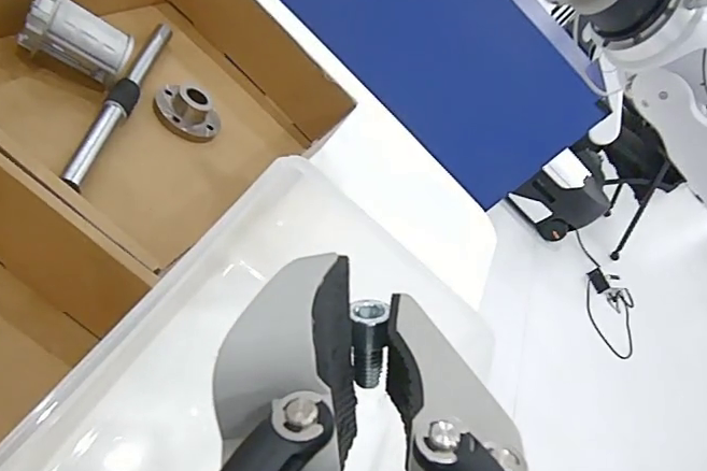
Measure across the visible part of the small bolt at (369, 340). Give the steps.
Actual size ≈ 2.2 cm
Edges: (369, 299), (369, 388)
Size in pixels = 388 - 299 = 89 px
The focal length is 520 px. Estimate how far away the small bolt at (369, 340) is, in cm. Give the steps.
Depth = focal length · actual size / size in pixels = 520 · 2.2 / 89 = 12.9 cm
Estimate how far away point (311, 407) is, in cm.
9.0
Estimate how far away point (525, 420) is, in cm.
177.5
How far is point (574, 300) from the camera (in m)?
2.498
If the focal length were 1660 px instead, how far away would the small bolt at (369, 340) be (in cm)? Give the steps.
Depth = focal length · actual size / size in pixels = 1660 · 2.2 / 89 = 41.0 cm
